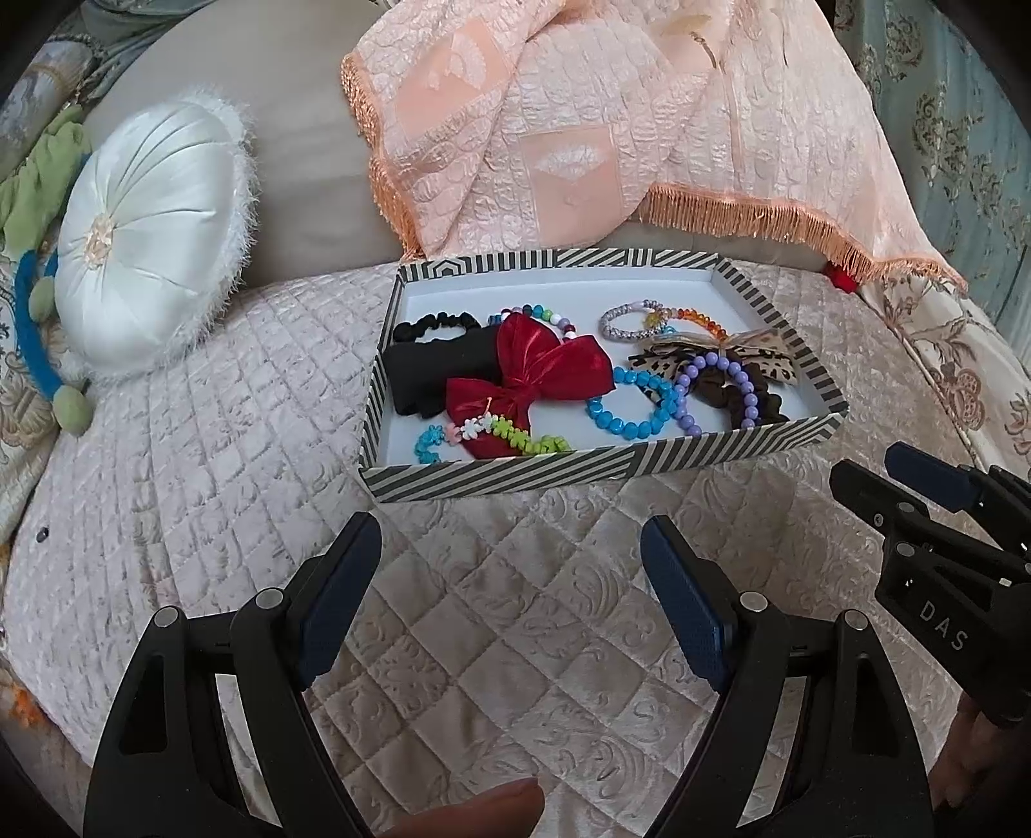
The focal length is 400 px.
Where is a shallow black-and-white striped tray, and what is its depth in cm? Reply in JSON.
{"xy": [580, 466], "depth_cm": 20.7}
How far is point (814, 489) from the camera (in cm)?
20.8
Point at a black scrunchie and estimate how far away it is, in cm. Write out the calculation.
Position in the image: (432, 374)
Opposite edges: (389, 385), (499, 363)
Span in pixels = √((499 - 389)² + (385 - 363)²) = 112 px
Actual span ≈ 7.1 cm
Distance from the camera = focal length × actual span / span in pixels = 400 × 7.1 / 112 = 25.4 cm
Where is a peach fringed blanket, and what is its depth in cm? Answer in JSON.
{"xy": [613, 129], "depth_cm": 32.3}
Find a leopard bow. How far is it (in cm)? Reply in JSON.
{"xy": [771, 365], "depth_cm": 26.2}
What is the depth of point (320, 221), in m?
0.425
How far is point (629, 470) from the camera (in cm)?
21.7
